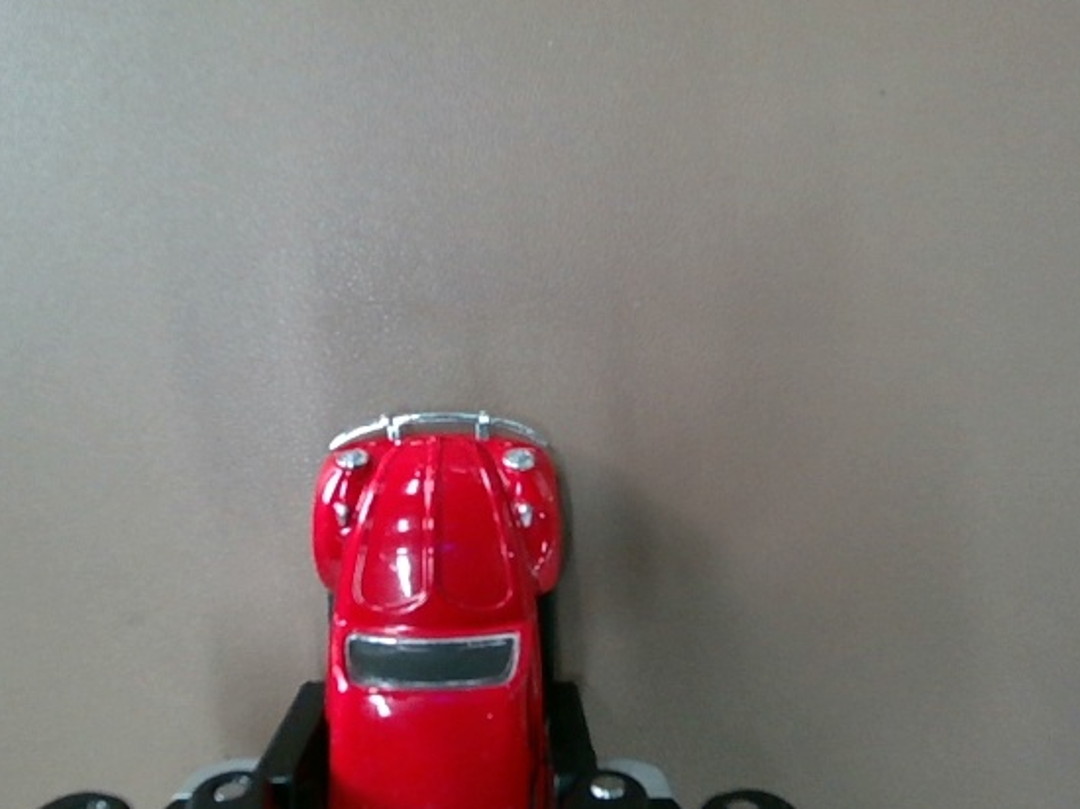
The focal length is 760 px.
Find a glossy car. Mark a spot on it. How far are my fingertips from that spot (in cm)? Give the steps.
Where the fingertips would meet: pixel (437, 722), depth ≈ 16.4 cm
Glossy car: pixel (436, 519), depth ≈ 13.3 cm
Forward = object depth − fingertip depth = 13.3 − 16.4 = -3.1 cm
Right of the fingertips ≈ 0.2 cm
Down from the fingertips ≈ -4.8 cm
Distance = √(forward² + right² + down²) = √((-3.1)² + 0.2² + (-4.8)²) = 5.7 cm
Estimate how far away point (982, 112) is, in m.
0.15
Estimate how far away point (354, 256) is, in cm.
15.8
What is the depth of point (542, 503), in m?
0.14
